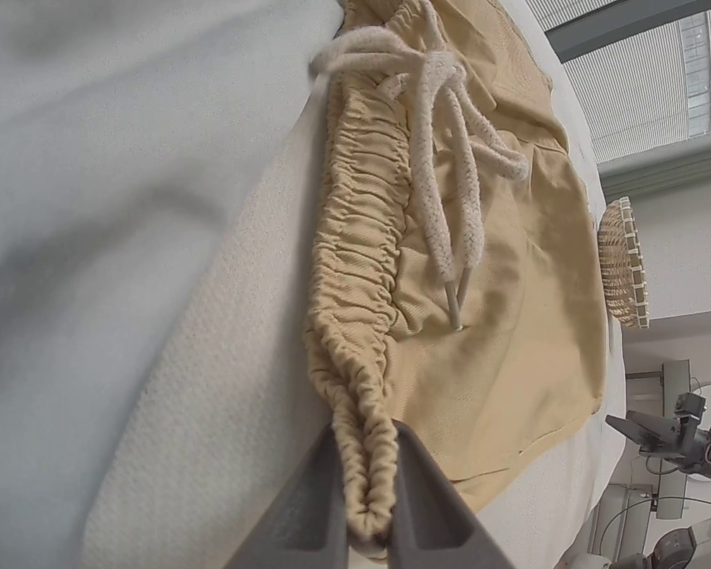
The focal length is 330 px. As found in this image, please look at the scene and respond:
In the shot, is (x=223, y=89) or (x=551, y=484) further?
(x=551, y=484)

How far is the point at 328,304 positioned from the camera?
0.283 feet

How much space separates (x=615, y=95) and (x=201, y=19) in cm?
180.7

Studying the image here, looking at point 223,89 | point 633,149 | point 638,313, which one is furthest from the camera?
point 633,149

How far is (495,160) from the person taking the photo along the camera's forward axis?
0.427 feet

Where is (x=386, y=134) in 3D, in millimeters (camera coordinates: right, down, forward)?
(10, -48, 98)

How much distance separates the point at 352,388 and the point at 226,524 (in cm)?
4.6

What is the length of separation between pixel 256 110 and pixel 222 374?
0.062 m

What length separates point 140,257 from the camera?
0.047 m

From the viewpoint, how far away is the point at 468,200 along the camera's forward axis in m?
0.106

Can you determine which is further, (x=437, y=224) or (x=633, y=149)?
(x=633, y=149)

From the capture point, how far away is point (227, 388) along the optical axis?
0.239ft

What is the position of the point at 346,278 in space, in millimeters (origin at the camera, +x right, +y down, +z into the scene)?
(-3, -2, 90)

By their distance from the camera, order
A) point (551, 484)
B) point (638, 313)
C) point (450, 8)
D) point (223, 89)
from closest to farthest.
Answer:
1. point (223, 89)
2. point (450, 8)
3. point (551, 484)
4. point (638, 313)

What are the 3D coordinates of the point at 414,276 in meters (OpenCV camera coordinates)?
(0.019, -0.002, 0.102)

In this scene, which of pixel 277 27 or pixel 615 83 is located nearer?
pixel 277 27

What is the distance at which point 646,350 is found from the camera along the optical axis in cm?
169.6

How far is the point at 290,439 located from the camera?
0.083 m

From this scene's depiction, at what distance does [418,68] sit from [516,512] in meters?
0.258

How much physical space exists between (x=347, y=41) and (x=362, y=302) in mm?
81

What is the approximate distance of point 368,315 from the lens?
9.2cm

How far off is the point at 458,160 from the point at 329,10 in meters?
0.078

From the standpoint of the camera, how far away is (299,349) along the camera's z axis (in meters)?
0.087
